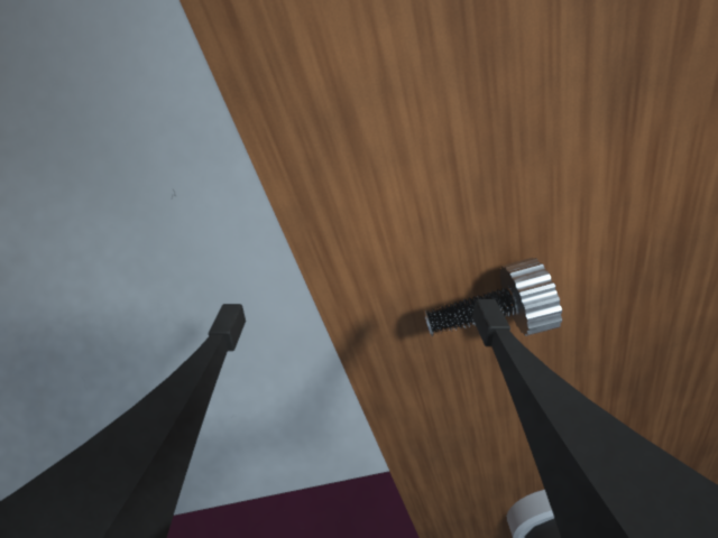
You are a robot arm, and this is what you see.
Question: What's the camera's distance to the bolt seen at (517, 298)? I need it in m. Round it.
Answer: It's about 0.18 m away.

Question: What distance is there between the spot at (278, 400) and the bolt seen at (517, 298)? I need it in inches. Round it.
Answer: approx 7 in

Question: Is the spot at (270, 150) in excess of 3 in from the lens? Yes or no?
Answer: Yes.

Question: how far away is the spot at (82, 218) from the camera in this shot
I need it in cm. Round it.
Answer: It's 18 cm away.

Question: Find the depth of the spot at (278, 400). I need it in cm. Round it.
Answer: About 26 cm from the camera.

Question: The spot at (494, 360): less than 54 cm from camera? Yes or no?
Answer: Yes.

